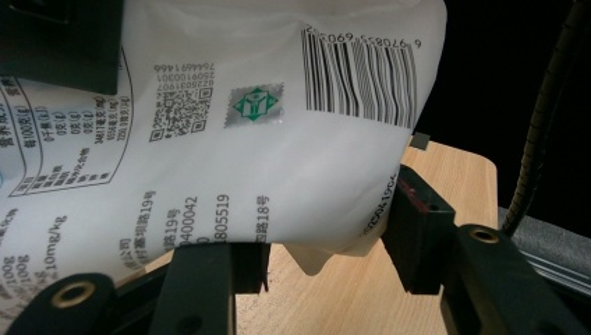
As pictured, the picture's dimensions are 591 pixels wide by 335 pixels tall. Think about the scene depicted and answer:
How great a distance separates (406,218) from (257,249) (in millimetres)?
39

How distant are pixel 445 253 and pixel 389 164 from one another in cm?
2.6

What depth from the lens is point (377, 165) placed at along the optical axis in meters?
0.076

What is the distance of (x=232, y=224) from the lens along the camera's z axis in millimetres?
68

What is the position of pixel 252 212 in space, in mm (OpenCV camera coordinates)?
(-10, 10, 69)

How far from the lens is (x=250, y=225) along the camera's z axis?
0.069 metres

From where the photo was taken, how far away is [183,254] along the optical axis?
2.46 inches

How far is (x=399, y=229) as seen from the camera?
8.3 cm

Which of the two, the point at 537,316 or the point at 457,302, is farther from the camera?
the point at 457,302

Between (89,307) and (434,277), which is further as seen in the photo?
(434,277)

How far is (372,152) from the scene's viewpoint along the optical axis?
0.249 ft

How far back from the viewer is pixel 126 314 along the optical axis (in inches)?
2.38

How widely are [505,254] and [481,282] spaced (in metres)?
0.012

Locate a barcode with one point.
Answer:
(361,80)

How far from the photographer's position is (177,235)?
0.067 metres

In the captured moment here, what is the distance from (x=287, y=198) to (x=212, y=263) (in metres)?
0.022

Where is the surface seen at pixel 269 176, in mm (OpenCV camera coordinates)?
(-6, 2, 71)
